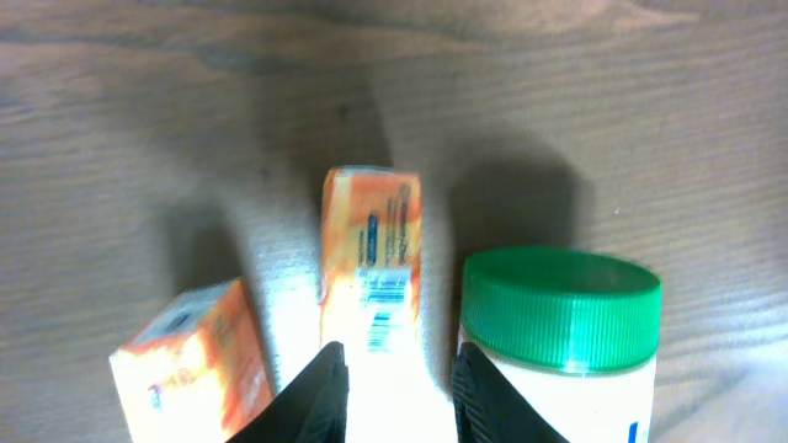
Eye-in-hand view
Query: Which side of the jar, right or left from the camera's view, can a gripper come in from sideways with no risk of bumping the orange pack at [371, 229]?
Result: Right.
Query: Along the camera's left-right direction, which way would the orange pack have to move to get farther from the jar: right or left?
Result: Left.
